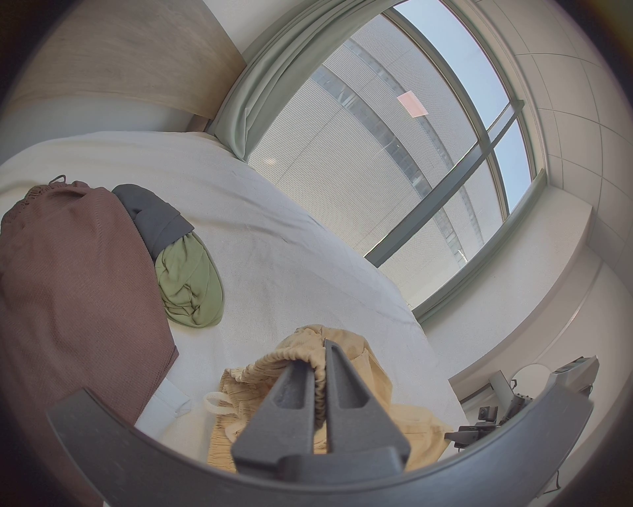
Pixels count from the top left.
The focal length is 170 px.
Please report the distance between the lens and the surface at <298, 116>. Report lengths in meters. Roughly 0.907 m.
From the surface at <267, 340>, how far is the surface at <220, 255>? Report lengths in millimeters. Roughly 183 mm.
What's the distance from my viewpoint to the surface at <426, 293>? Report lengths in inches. Roughly 69.8 in.
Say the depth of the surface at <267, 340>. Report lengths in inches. Roughly 10.0 in.
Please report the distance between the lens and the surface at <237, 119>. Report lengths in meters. Roughly 0.721 m.
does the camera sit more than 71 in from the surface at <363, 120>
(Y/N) N.
